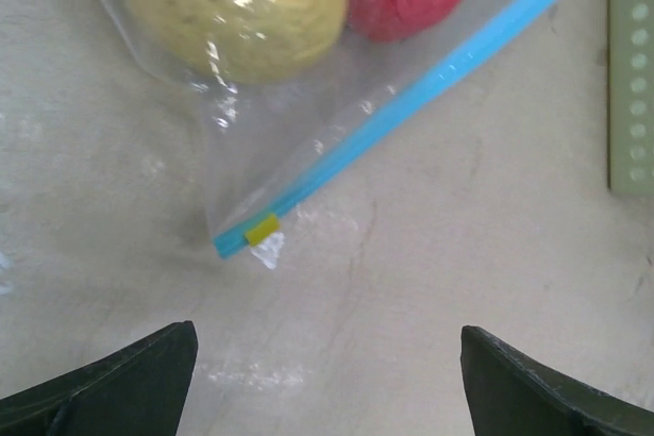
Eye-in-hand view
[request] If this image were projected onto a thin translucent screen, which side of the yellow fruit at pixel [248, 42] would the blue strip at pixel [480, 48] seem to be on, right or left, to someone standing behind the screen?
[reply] left
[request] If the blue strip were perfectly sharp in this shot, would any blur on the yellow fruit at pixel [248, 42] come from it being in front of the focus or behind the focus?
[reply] in front of the focus
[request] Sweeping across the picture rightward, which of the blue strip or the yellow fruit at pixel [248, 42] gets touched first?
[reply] the yellow fruit
